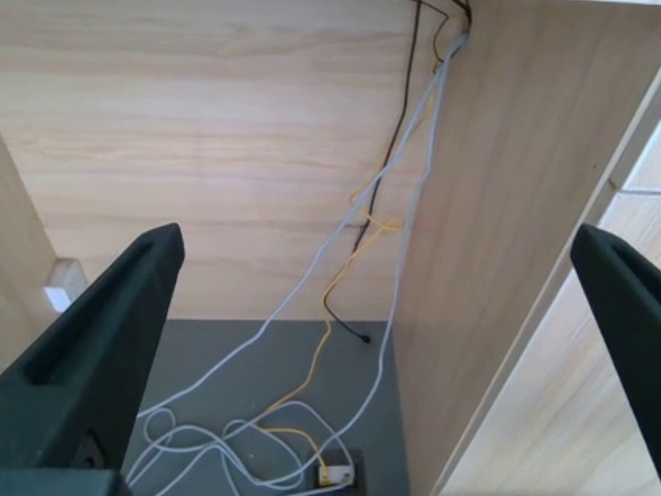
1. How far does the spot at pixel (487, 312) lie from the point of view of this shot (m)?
I'd estimate 0.615 m.
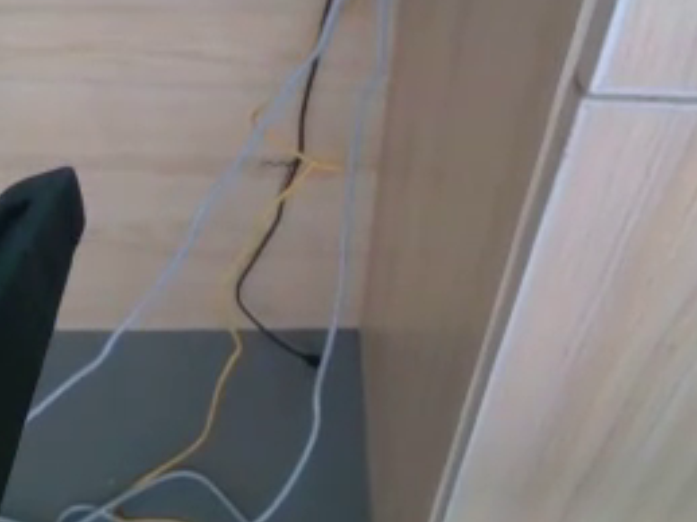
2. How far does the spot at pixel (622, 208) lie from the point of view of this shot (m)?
I'd estimate 0.400 m.
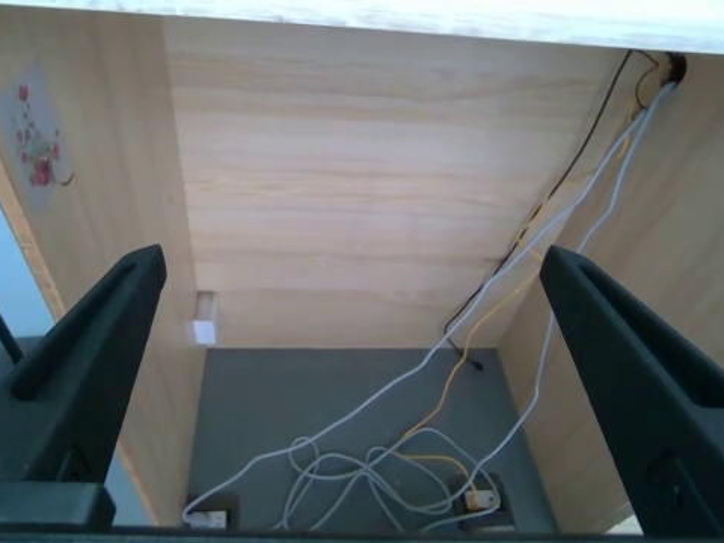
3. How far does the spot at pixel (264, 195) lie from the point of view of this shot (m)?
I'd estimate 0.864 m.
